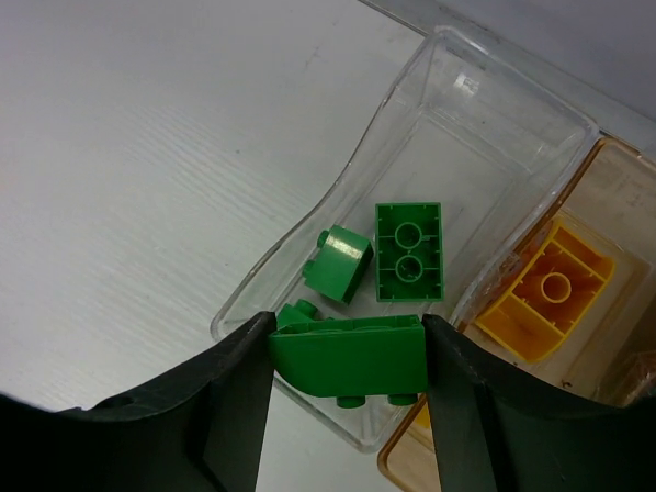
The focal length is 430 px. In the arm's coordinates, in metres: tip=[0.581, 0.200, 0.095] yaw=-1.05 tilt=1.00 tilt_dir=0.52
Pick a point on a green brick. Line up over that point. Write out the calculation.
Green brick: pixel (349, 353)
Going straight down, the gripper lands at: (347, 322)
Offset right in the picture ≈ 0.001 m
Offset up in the picture ≈ -0.009 m
Picture right, in the arm's axes = (cos(yaw), sin(yaw)) = (cos(-1.05), sin(-1.05)) = (0.498, -0.867)
Picture up, in the arm's axes = (-sin(yaw), cos(yaw)) = (0.867, 0.498)
Move = offset right × picture right + offset up × picture up = 0.001 × (0.498, -0.867) + (-0.009) × (0.867, 0.498) = (-0.007, -0.005) m
Target = tip + move = (0.581, 0.200) + (-0.007, -0.005) = (0.574, 0.195) m
Distance to move = √((-0.007)² + (-0.005)²) = 0.009 m
Lined up before moving (within 0.02 m)? 0.009 < 0.02, so yes
